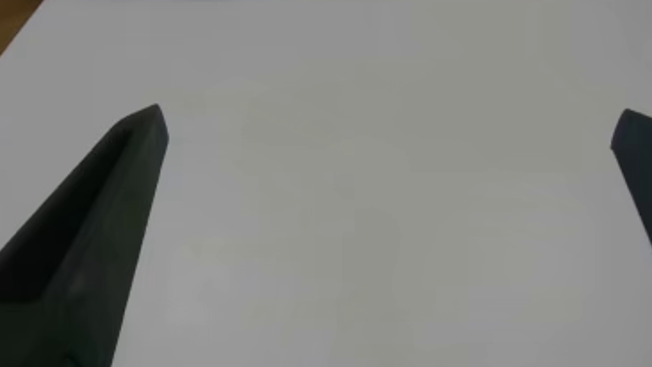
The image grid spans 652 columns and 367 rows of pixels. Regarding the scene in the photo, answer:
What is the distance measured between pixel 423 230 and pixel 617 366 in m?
0.101

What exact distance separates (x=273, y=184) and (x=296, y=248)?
0.147ft

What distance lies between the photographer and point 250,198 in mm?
302

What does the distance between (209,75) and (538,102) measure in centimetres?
21.1

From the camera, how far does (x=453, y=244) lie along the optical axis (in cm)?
27.8

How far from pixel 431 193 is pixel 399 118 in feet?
0.200

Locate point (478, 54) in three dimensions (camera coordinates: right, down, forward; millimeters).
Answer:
(104, -88, 386)

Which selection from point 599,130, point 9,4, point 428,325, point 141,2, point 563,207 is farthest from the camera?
point 9,4

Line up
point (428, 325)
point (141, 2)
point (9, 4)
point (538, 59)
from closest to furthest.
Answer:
point (428, 325) < point (538, 59) < point (141, 2) < point (9, 4)

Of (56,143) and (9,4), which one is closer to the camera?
(56,143)

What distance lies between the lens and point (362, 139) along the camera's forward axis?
330 millimetres

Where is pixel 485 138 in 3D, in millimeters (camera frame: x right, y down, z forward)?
(92, -26, 329)

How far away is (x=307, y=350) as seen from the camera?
0.803 feet

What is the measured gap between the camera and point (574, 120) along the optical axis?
1.109ft

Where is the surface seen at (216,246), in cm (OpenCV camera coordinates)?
(-5.2, 3.0, 28.2)

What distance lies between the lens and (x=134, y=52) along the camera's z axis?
15.63 inches

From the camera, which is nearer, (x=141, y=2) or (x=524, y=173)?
(x=524, y=173)

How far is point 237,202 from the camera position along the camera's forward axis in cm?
30.1

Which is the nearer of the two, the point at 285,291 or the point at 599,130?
the point at 285,291

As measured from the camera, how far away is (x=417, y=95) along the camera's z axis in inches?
14.04

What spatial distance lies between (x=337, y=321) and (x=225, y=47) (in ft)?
0.738

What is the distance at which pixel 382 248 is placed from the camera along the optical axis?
0.278 m

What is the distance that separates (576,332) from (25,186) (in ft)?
0.929
